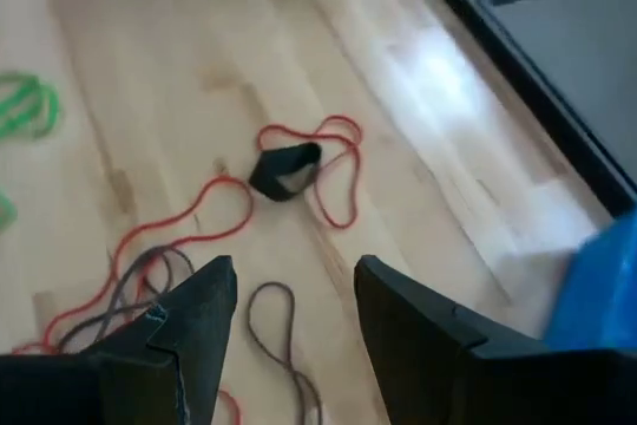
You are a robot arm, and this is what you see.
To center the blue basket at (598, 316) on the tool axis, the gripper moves 16.5 cm right and 6.8 cm down.
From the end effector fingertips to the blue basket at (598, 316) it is 19.2 cm.
